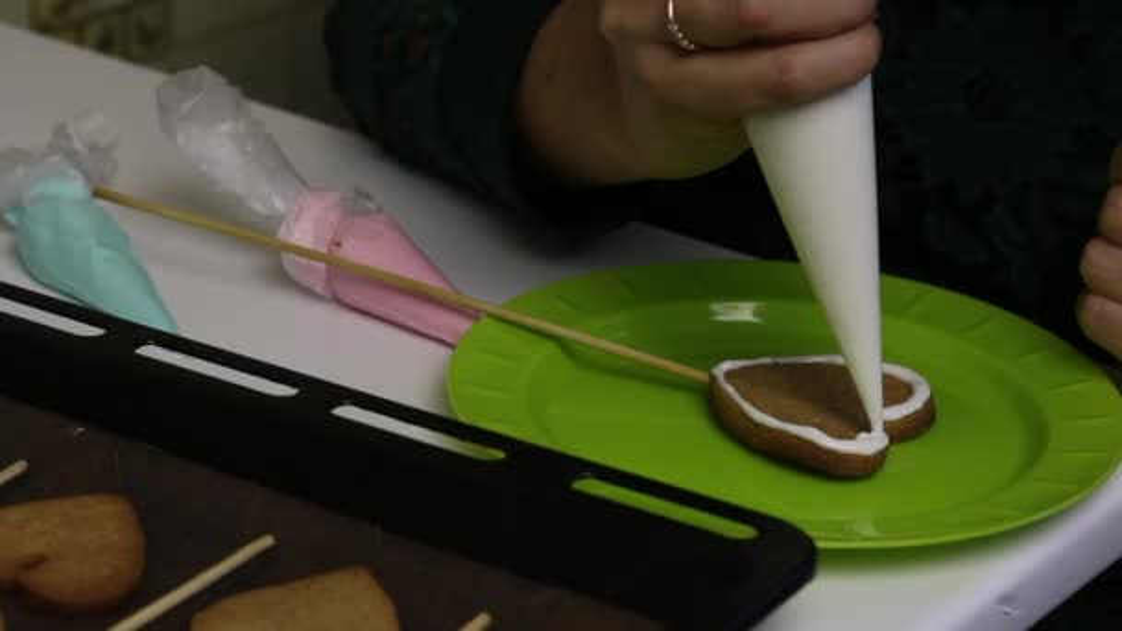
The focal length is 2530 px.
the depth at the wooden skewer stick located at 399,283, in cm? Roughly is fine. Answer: Looks like 90 cm.
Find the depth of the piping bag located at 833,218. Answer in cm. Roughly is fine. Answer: Somewhere near 80 cm.
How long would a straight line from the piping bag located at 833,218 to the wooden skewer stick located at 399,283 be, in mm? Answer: They're about 174 mm apart.
